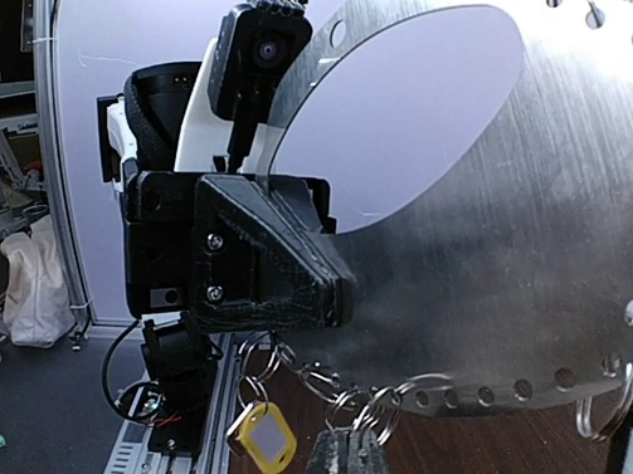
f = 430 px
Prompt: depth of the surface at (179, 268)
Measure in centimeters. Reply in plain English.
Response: From where the picture was taken, the surface at (179, 268) is about 18.1 centimeters away.

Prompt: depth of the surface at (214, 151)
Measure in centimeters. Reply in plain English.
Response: From where the picture was taken, the surface at (214, 151) is about 19.1 centimeters away.

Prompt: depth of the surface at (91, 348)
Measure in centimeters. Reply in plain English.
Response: From where the picture was taken, the surface at (91, 348) is about 67.5 centimeters away.

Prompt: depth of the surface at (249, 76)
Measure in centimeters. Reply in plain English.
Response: From where the picture was taken, the surface at (249, 76) is about 16.5 centimeters away.

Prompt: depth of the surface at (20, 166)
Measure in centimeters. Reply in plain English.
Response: From where the picture was taken, the surface at (20, 166) is about 107.0 centimeters away.

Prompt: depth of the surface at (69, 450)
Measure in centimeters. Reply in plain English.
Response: From where the picture was taken, the surface at (69, 450) is about 45.9 centimeters away.

